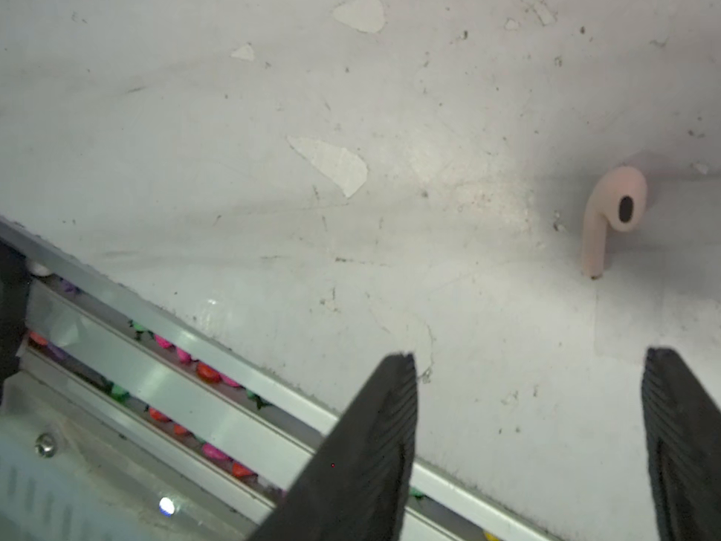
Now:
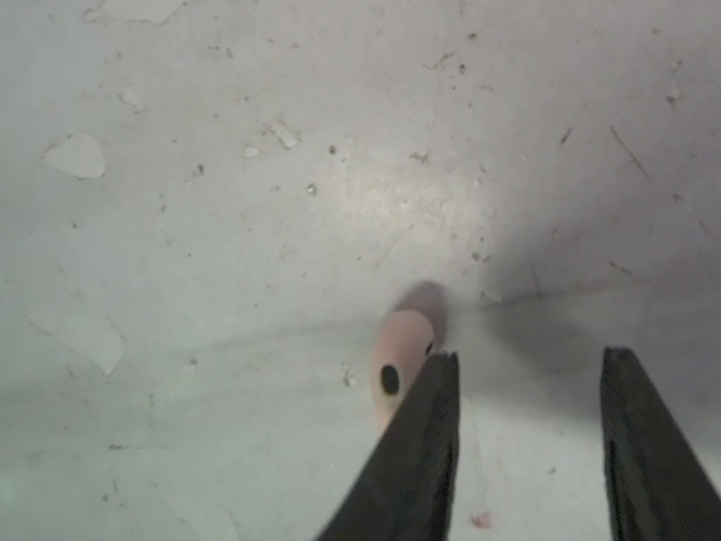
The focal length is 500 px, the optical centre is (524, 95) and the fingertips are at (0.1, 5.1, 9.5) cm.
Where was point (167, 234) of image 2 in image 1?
[425, 85]
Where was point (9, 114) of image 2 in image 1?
out of view
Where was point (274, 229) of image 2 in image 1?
[518, 90]
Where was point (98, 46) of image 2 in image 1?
out of view
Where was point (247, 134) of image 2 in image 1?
[511, 9]
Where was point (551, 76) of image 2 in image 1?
out of view
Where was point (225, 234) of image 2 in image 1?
[475, 90]
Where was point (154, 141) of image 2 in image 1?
[430, 7]
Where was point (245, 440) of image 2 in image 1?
[456, 266]
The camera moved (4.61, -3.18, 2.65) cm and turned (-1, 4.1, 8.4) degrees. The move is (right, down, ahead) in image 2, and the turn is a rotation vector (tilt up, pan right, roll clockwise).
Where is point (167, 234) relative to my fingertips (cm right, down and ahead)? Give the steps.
Match in image 1: (425, 85)
Lens distortion: small
Corrected for the turn = (425, 85) rotated by (1, -4.1, -8.4) degrees = (386, 94)
Shift in x = 386 − 167 = 219 px
Pixels from centre = 386 − 524 = -138 px
Depth = (focal length × move right − pixels from centre × move ahead) ÷ shift = (500 × 4.61 − (-138) × 2.65) ÷ 219 = (2305 − (-365.7)) ÷ 219 = 2670.7 ÷ 219 = 12.2 cm
Right of the camera ≈ -8.7 cm
Down from the camera ≈ 3.2 cm
Offset = (right, down, depth) − fingertips = (-8.7, 3.2, 12.2) − (0.1, 5.1, 9.5) = (-8.8, -1.9, 2.7) cm
Is that point where the fingertips would close? no
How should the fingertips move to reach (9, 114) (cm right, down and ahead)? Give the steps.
Match in image 1: out of view, so can't triangulate
Depth by eye ≈ 12.5 cm
Right of the camera = (x − centre x) × depth ÷ focal length = (9 − 524) × 12.5 ÷ 500 = -12.9 cm
Down from the camera = (y − centre y) × depth ÷ focal length = (114 − 95) × 12.5 ÷ 500 = 0.5 cm
Offset = (right, down, depth) − fingertips = (-12.9, 0.5, 12.5) − (0.1, 5.1, 9.5) = (-13.0, -4.6, 3.0) cm
Is that point where the fingertips would close? no
